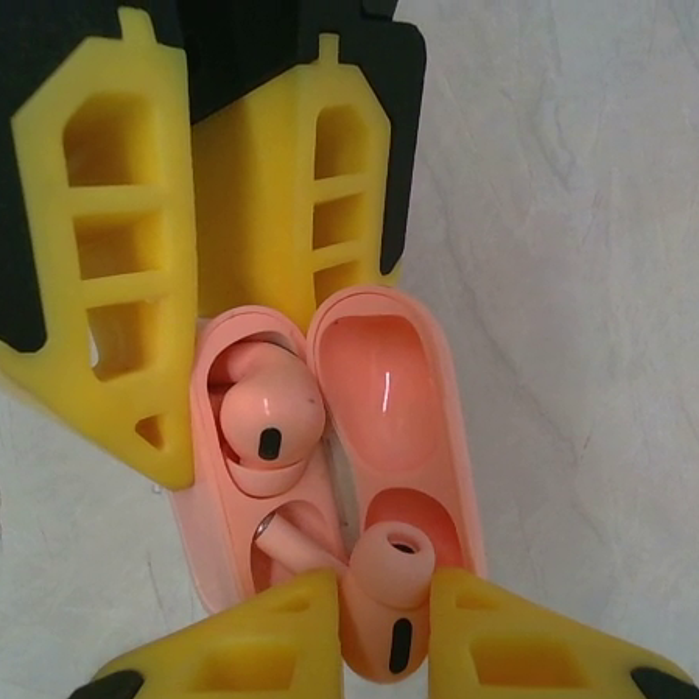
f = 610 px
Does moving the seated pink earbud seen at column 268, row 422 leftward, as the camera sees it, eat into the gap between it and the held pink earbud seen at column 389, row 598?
no

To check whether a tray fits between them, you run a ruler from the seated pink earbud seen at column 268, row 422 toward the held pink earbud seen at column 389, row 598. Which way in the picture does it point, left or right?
right

